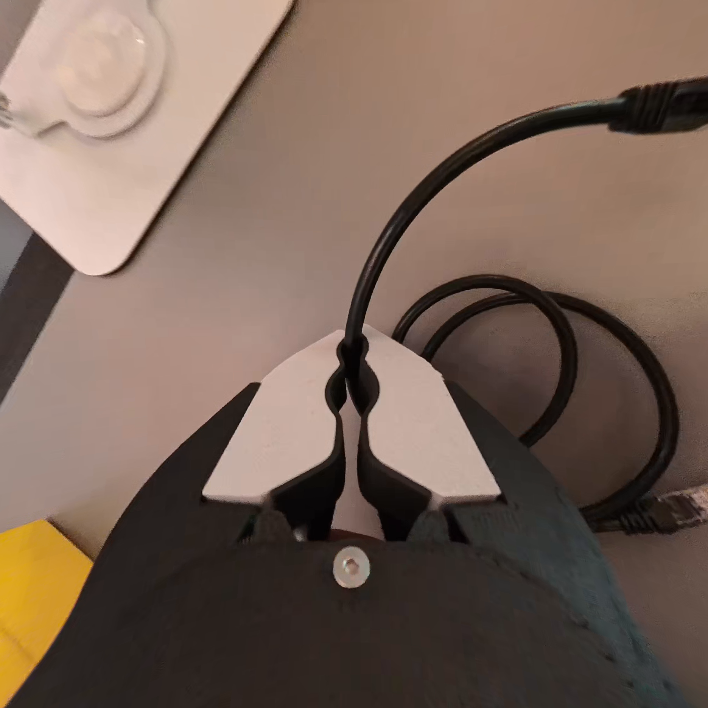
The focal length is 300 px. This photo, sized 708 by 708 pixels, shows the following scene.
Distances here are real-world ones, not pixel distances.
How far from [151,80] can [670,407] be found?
0.326 m

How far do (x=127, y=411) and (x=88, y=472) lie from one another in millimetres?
53

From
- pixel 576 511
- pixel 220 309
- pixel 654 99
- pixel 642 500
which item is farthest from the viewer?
pixel 220 309

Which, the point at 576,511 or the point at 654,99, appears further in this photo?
the point at 654,99

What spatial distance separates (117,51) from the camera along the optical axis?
18.9cm

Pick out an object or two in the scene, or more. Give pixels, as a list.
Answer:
- black cord [387,243]

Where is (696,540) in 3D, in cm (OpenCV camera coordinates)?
(15.2, 8.3, 13.5)

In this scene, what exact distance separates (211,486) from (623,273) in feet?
0.610

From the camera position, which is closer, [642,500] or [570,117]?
[570,117]

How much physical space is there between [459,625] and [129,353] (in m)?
0.226

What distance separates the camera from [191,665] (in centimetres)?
3.9

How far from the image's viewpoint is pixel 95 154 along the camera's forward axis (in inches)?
7.82

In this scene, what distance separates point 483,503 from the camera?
0.203ft

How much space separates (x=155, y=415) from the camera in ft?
0.633

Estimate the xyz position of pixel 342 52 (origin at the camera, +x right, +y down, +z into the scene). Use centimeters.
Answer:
(-0.6, -16.8, 17.1)

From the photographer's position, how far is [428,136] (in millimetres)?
161

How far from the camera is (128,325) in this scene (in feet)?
0.649

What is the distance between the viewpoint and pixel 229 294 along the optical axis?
0.602 feet
